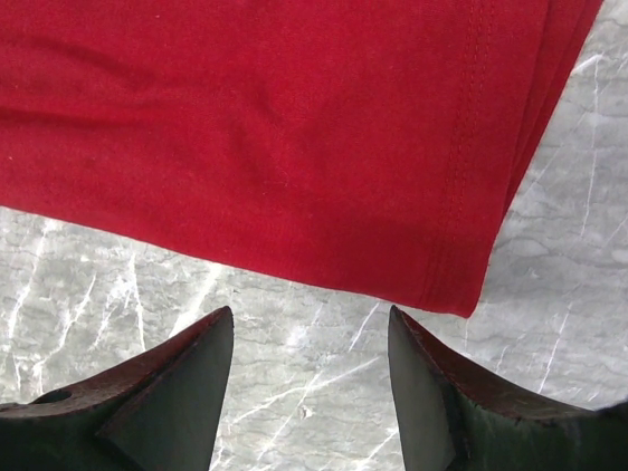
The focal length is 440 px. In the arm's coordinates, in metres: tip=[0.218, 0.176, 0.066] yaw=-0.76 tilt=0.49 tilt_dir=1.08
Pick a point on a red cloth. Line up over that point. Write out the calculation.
Red cloth: pixel (343, 144)
Where the gripper would land: (329, 261)
Offset right in the picture: about 0.006 m
Offset up in the picture: about 0.051 m
Picture right, in the arm's axes = (cos(yaw), sin(yaw)) = (cos(-0.76), sin(-0.76)) = (0.725, -0.689)
Picture up, in the arm's axes = (-sin(yaw), cos(yaw)) = (0.689, 0.725)
Move = offset right * picture right + offset up * picture up = 0.006 * (0.725, -0.689) + 0.051 * (0.689, 0.725) = (0.039, 0.033) m
New position = tip + move = (0.218, 0.176) + (0.039, 0.033) = (0.257, 0.209) m
Length of the move = sqrt(0.039^2 + 0.033^2) = 0.051 m
Lined up before the move (within 0.02 m)? 0.051 >= 0.02, so no
